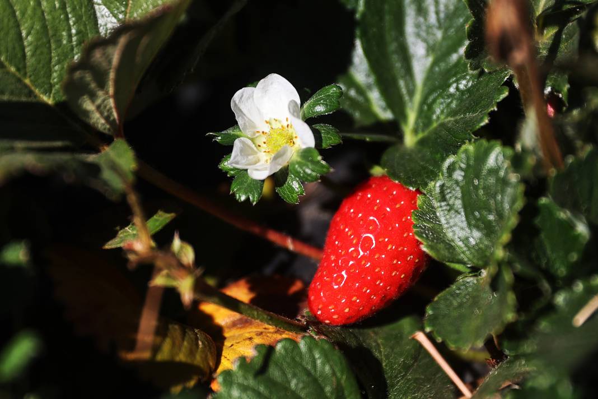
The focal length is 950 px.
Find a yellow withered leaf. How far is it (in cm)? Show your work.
Location: (247, 328)
Edges: (216, 343), (300, 282)
Size in pixels = sqrt((300 - 216)^2 + (343 - 282)^2) = 104 px
Physical size: about 2.5 cm
Distance = focal length * physical size / size in pixels = 950 * 2.5 / 104 = 22.8 cm
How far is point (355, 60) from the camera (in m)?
0.255
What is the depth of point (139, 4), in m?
0.224
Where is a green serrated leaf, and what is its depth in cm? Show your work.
Location: (471, 207)
Edges: (445, 262), (499, 144)
Size in pixels = sqrt((499 - 445)^2 + (262 - 144)^2) = 130 px
Physical size: about 2.7 cm
Distance = focal length * physical size / size in pixels = 950 * 2.7 / 130 = 19.7 cm
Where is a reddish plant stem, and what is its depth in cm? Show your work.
Location: (225, 213)
Edges: (138, 170), (320, 258)
Size in pixels = sqrt((320 - 138)^2 + (258 - 170)^2) = 202 px
Physical size: about 4.9 cm
Distance = focal length * physical size / size in pixels = 950 * 4.9 / 202 = 23.0 cm
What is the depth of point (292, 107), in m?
0.210
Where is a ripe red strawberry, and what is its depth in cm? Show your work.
Location: (368, 254)
Edges: (334, 323), (401, 184)
Size in pixels = sqrt((401 - 334)^2 + (323 - 184)^2) = 154 px
Physical size: about 3.5 cm
Distance = focal length * physical size / size in pixels = 950 * 3.5 / 154 = 21.6 cm
